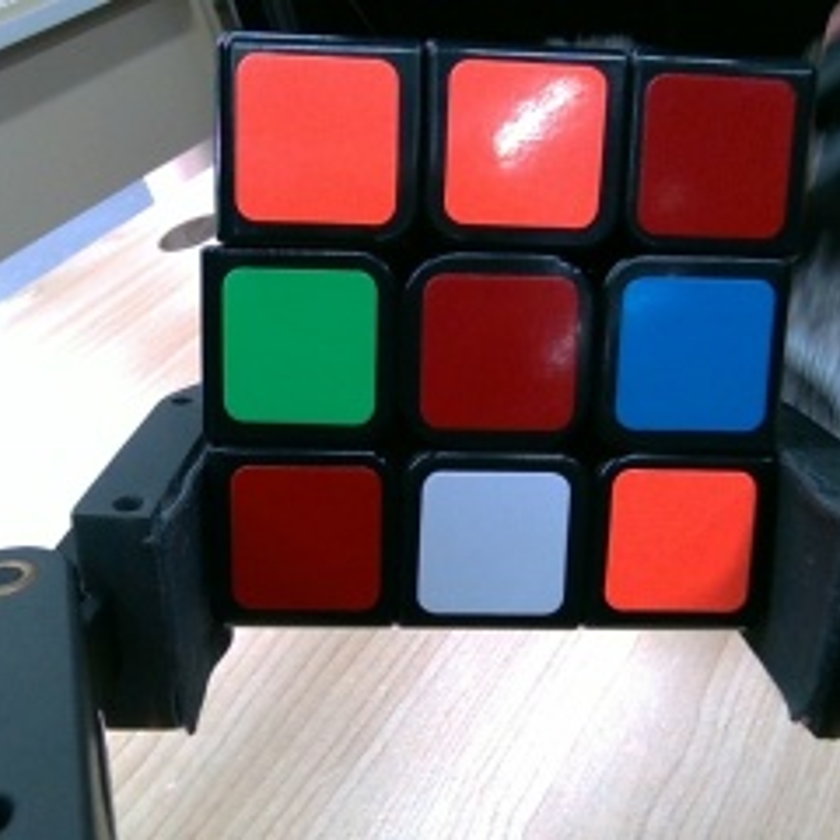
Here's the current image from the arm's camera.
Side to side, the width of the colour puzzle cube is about 6 cm.
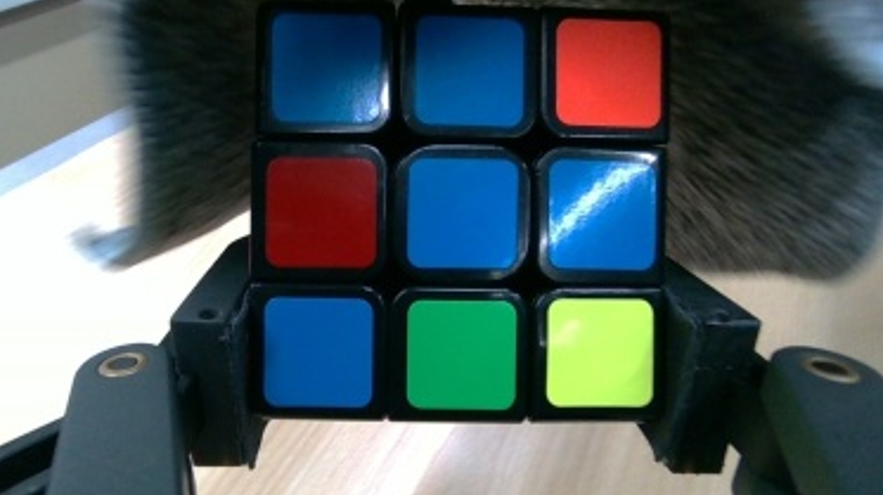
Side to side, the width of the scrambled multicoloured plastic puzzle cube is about 6 cm.
